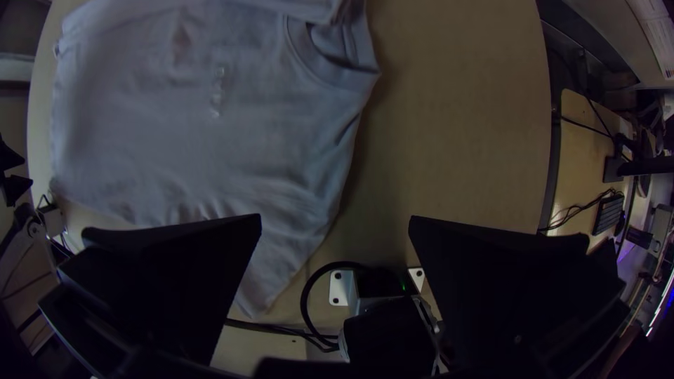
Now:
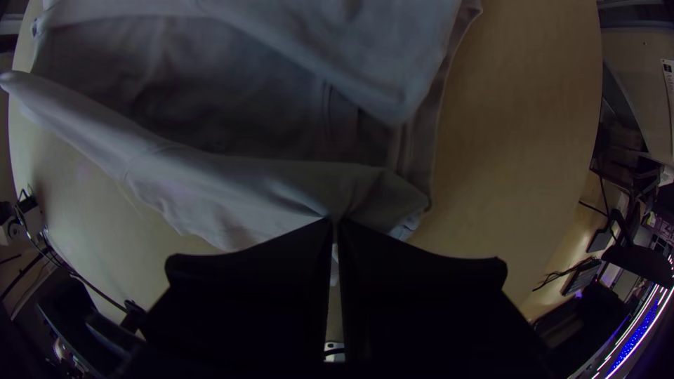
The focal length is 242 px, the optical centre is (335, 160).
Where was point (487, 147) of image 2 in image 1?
[418, 39]
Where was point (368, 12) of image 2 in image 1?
out of view
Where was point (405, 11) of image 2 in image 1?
out of view
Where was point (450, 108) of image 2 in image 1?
[375, 17]
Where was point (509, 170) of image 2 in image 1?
[448, 55]
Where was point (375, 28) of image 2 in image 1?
out of view
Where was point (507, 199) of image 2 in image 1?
[459, 81]
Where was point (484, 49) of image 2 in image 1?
out of view
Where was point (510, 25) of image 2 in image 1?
out of view
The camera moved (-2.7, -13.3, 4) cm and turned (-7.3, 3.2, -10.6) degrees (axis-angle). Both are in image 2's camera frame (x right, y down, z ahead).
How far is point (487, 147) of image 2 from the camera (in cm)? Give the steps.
Same point in image 1: (418, 39)
Lens distortion: too large to triangulate
Depth by eye ≈ 17.9 cm
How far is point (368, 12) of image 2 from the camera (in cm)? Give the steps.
Same point in image 1: out of view, so can't triangulate
Depth by eye ≈ 13.3 cm
